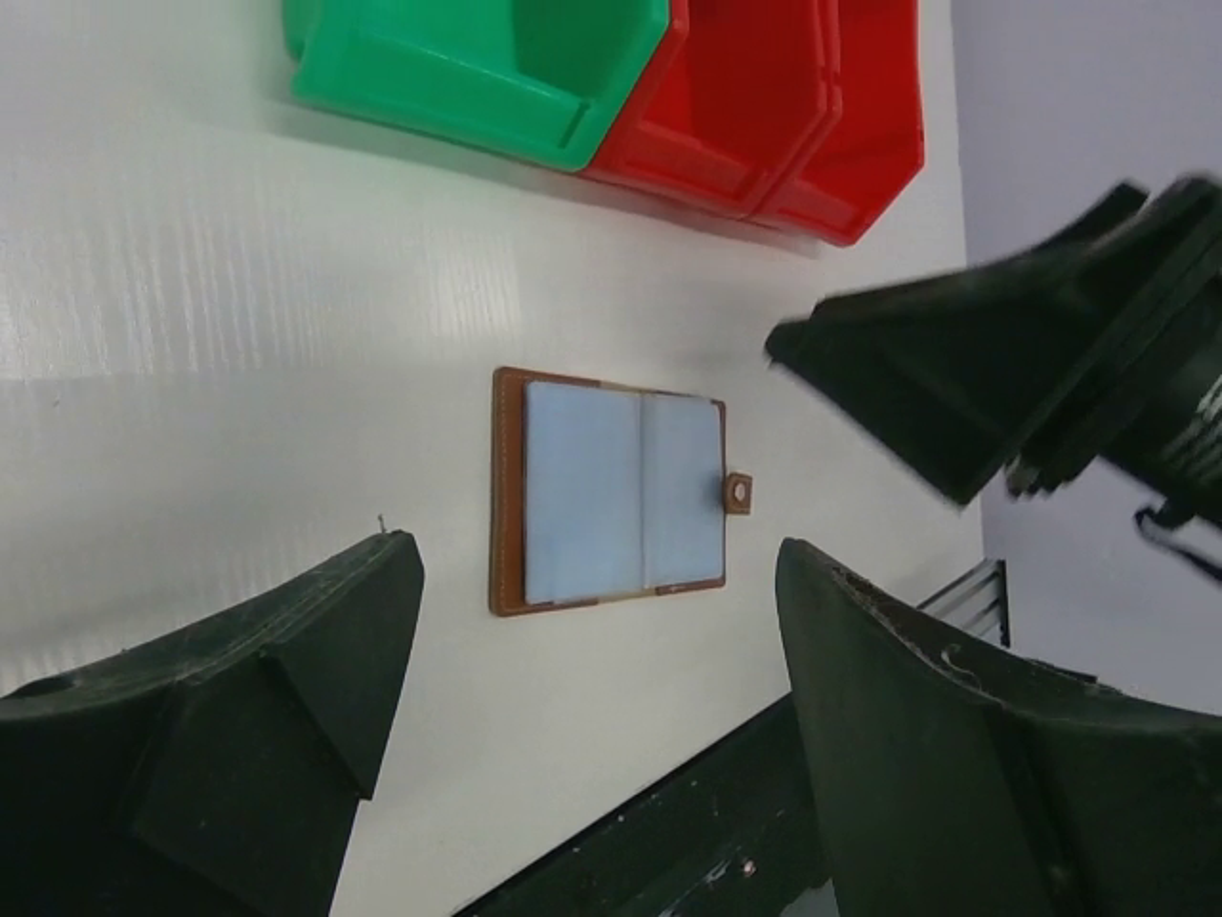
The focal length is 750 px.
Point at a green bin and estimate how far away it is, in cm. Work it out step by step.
Location: (516, 77)
Endpoints: (293, 85), (632, 85)
Apparent span = 632 - 293 = 339 px
Actual span ≈ 12.0 cm
Distance from the camera = focal length × actual span / apparent span = 750 × 12.0 / 339 = 26.5 cm
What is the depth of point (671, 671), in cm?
38.4
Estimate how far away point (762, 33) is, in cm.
36.6
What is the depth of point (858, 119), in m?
0.45
